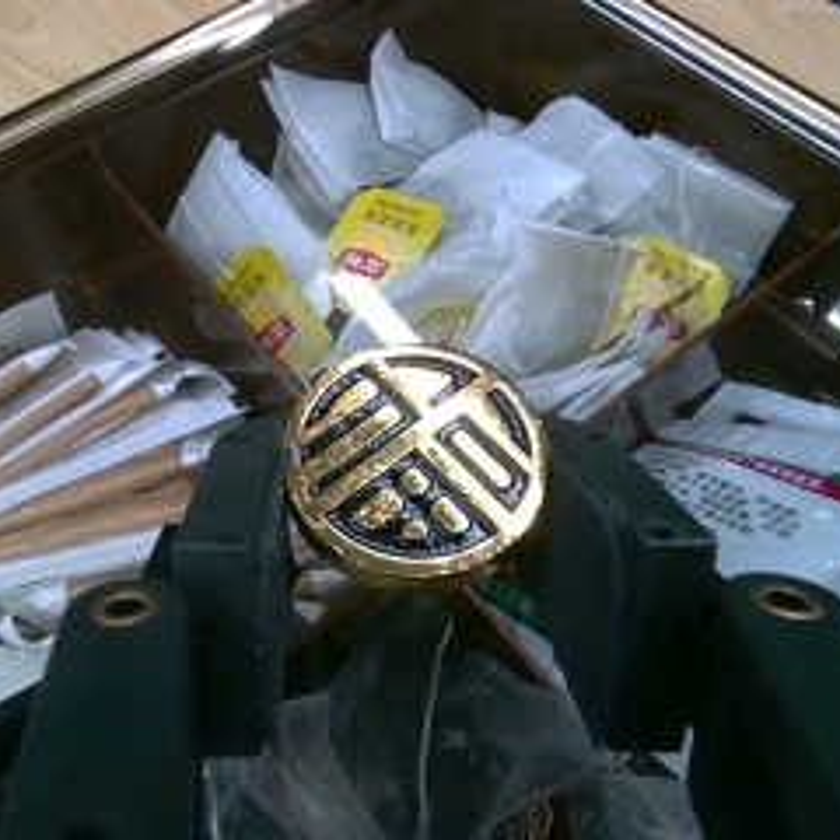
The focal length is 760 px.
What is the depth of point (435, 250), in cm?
16.4
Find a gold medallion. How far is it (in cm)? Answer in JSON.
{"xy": [418, 467], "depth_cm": 8.7}
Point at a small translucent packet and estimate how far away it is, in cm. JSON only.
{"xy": [428, 113], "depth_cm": 20.3}
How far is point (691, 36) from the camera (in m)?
0.18
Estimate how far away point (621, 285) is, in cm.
17.0
